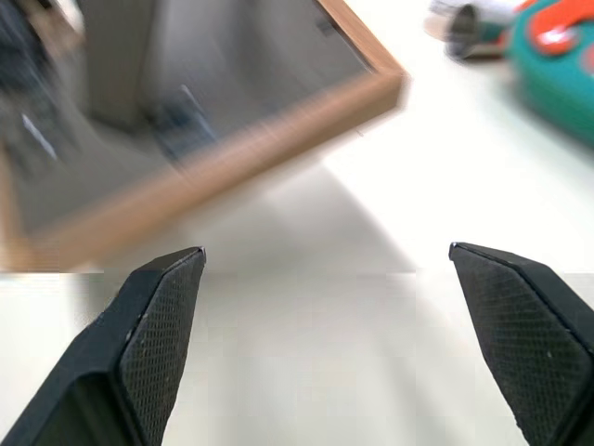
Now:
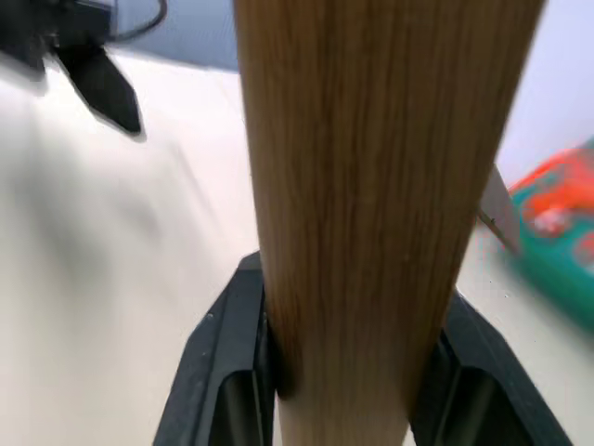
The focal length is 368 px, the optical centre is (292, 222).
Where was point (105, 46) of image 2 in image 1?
out of view
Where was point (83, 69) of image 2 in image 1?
out of view
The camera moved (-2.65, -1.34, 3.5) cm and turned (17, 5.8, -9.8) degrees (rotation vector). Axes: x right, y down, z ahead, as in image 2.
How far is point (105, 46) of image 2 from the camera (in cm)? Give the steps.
Match in image 1: out of view, so can't triangulate
Depth ≈ 23.1 cm
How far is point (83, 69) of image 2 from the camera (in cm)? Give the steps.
Match in image 1: out of view, so can't triangulate
Depth ≈ 21.9 cm
